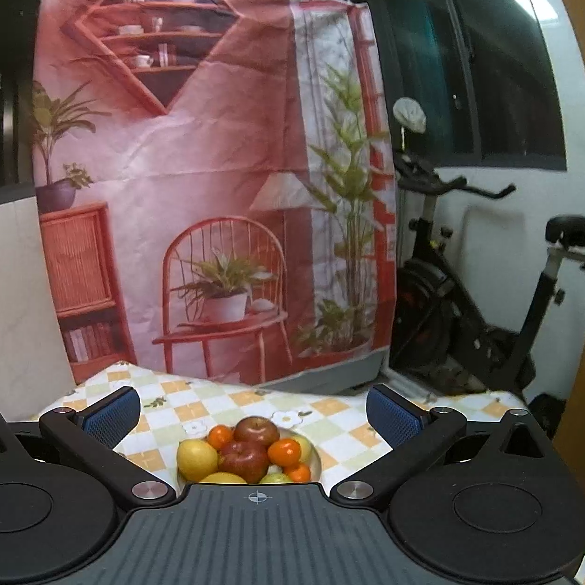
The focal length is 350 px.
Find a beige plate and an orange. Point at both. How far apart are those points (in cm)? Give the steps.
Beige plate: pixel (314, 463), depth ≈ 42.9 cm
Orange: pixel (283, 453), depth ≈ 40.4 cm
Difference in the image plane ≈ 5.3 cm
Depth difference = 42.9 - 40.4 = 2.5 cm
Straight-line distance = sqrt(difference in the image plane^2 + depth difference^2) = sqrt(5.3^2 + 2.5^2) = 5.9 cm
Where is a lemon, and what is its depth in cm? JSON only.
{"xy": [195, 454], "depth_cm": 41.6}
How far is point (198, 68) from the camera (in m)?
0.869
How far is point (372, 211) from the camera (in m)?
1.228
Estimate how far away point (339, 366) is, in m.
1.357
